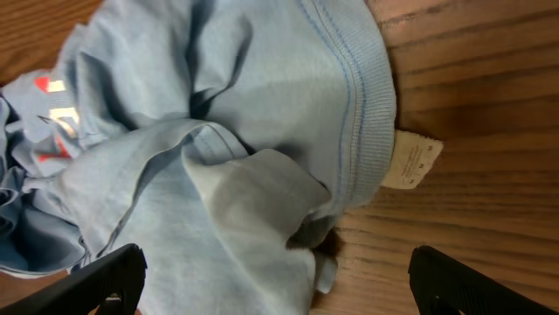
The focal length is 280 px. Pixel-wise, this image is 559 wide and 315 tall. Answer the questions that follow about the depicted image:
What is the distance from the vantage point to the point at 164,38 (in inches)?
5.05

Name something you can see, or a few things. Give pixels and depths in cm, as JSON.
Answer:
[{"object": "small white sewn-in label", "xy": [410, 162], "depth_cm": 13.1}]

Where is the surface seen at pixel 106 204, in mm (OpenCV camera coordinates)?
(-95, 27, 157)

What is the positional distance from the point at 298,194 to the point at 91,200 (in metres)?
0.126

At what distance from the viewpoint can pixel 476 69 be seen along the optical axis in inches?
4.52

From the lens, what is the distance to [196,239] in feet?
0.519

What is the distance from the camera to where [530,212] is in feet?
0.403

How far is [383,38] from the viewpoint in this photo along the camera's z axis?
0.408 ft

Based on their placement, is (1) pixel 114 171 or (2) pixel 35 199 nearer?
(1) pixel 114 171

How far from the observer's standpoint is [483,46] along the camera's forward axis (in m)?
0.112

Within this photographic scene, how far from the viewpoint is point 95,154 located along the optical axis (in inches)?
6.09

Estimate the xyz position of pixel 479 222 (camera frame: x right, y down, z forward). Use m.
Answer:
(0.095, 0.031, 0.132)

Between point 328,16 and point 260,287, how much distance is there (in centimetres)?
13.5

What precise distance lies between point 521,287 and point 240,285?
13.8 centimetres

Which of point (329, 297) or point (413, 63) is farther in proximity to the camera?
point (329, 297)

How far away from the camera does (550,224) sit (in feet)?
0.399

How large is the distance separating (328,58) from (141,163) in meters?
0.108

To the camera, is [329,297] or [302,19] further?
[329,297]
